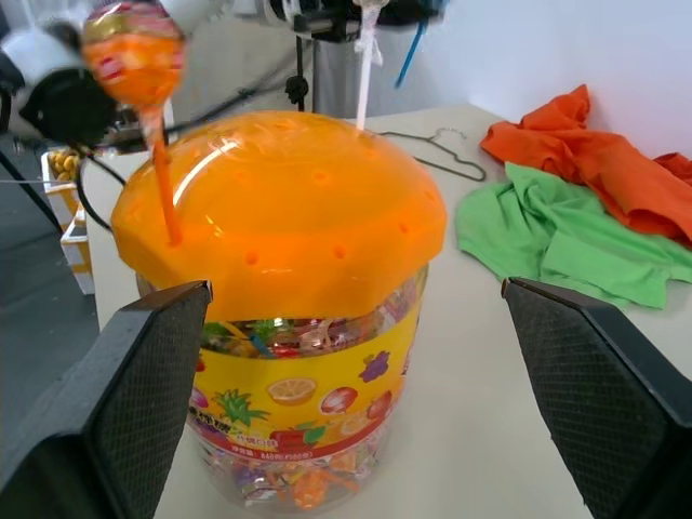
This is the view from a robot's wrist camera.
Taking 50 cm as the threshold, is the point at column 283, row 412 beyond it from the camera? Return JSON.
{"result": false}
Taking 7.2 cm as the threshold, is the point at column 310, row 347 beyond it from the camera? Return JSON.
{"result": true}
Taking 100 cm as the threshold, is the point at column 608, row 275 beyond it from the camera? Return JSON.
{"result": false}
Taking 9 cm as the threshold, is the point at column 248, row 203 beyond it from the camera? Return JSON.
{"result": true}
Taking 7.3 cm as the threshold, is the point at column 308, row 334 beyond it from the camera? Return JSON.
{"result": true}
